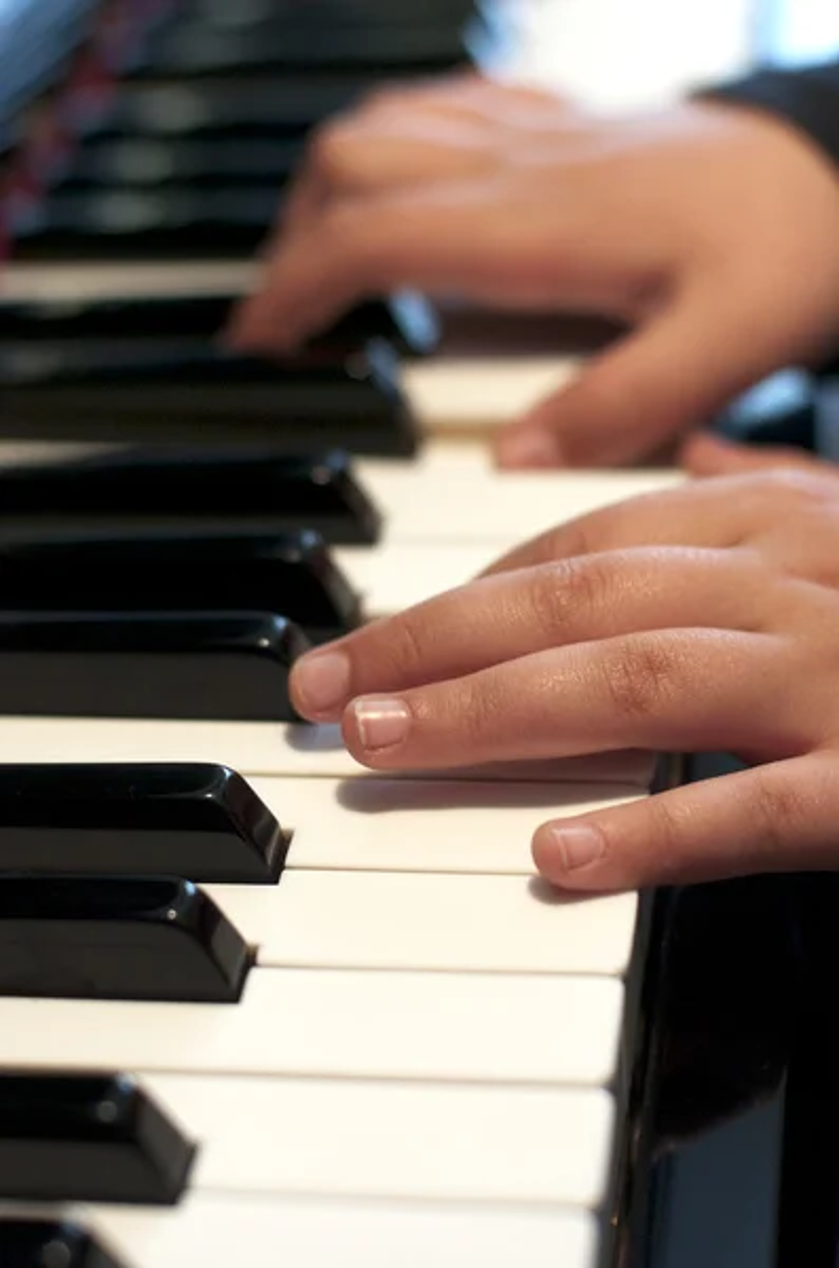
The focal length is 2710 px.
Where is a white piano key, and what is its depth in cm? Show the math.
Position in the image: (343, 1235)
Endpoints: (68, 1214), (601, 1239)
Size in the image = sqrt((601 - 68)^2 + (1239 - 1214)^2) = 534 px
Physical size ≈ 5.6 cm
Distance = focal length * physical size / size in the image = 2710 * 5.6 / 534 = 28.4 cm
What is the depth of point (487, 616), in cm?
34.3
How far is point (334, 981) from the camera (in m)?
0.311
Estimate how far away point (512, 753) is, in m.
0.333
